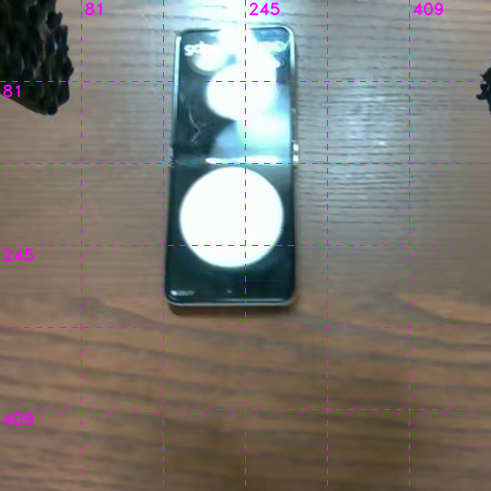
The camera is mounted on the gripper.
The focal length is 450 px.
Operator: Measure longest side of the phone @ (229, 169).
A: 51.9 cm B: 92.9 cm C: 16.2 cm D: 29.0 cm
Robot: C
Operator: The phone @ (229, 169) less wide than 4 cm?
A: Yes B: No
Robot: B
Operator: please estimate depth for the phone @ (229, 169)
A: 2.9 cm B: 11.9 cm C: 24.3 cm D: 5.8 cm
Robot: C
